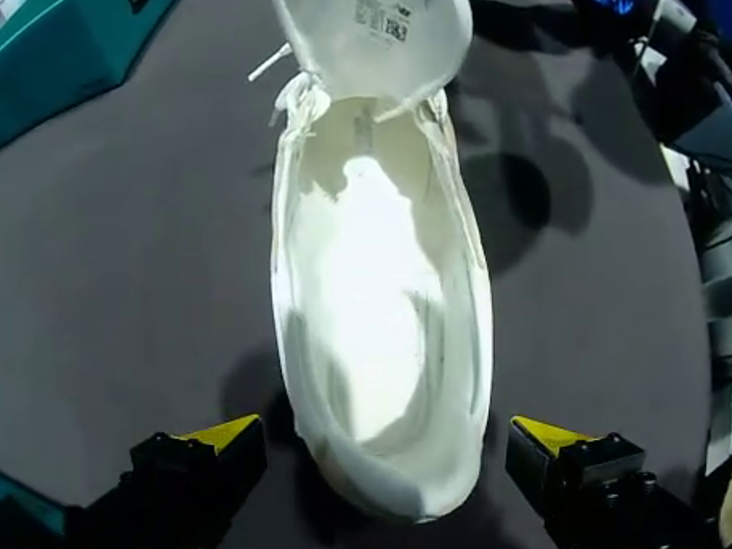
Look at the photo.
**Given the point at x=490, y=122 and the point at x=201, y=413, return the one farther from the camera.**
Between the point at x=490, y=122 and the point at x=201, y=413, the more distant from the lens is the point at x=490, y=122.

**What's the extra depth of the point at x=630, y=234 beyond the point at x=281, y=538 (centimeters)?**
The offset in depth of the point at x=630, y=234 relative to the point at x=281, y=538 is 6.7 cm.

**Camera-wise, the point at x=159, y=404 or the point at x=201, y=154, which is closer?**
The nearer to the camera, of the point at x=159, y=404 and the point at x=201, y=154, is the point at x=159, y=404.

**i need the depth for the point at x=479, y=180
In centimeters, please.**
Relative to the camera, the point at x=479, y=180 sits at a depth of 23.1 cm.

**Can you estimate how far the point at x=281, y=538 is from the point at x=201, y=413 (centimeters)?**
Taking depth into account, the point at x=201, y=413 and the point at x=281, y=538 are 9.5 cm apart.

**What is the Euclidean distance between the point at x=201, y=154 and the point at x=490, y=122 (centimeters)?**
A straight line from the point at x=201, y=154 to the point at x=490, y=122 would be 23.0 cm long.

